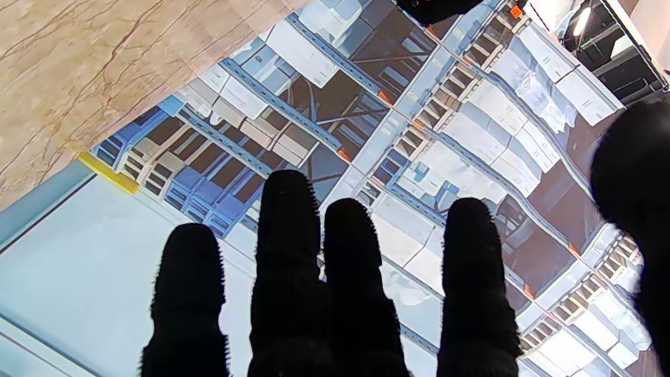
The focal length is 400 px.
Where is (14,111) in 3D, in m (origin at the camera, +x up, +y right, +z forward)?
(0.055, -0.229, 0.305)

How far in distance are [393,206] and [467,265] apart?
467 mm

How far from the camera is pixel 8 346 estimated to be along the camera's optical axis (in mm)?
376

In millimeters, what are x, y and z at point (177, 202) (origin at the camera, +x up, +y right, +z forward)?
(-17, -180, 477)

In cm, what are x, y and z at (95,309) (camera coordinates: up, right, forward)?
(-12.0, -23.7, 41.2)

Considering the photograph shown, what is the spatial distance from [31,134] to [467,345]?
1.247 ft

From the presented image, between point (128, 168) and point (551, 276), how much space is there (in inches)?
25.58

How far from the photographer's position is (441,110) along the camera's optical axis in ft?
2.340

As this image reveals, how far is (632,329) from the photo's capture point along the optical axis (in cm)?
67.8

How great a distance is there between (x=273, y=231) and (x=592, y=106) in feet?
3.622

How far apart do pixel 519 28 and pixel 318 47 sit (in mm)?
566

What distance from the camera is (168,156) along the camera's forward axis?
49.6cm

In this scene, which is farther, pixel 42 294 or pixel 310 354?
pixel 42 294

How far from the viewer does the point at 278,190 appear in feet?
0.392

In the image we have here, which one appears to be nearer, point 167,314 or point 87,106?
point 167,314

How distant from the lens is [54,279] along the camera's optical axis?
408mm

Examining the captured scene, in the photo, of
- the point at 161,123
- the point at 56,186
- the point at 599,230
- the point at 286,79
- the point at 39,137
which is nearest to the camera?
the point at 39,137

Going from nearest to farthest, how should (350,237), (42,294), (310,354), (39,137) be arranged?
(310,354) < (350,237) < (39,137) < (42,294)

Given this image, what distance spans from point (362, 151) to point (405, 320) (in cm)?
25.4

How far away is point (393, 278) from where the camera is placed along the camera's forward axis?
0.542m

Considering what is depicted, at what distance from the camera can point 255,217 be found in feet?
1.651

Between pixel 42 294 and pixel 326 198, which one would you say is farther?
pixel 326 198

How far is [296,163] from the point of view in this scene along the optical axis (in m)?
0.557
